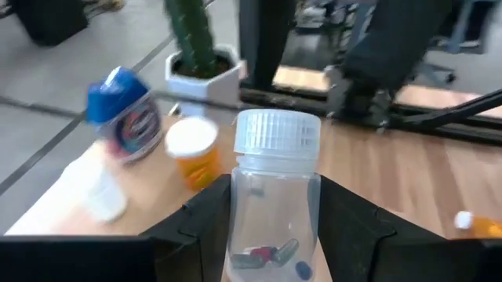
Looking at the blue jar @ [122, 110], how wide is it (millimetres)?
around 65mm
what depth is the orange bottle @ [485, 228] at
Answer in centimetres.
around 37.4cm
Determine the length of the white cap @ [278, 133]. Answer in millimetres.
around 32mm
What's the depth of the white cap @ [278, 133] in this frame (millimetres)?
around 92mm
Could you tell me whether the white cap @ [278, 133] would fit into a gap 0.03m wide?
yes
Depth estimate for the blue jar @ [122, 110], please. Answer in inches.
around 9.6in
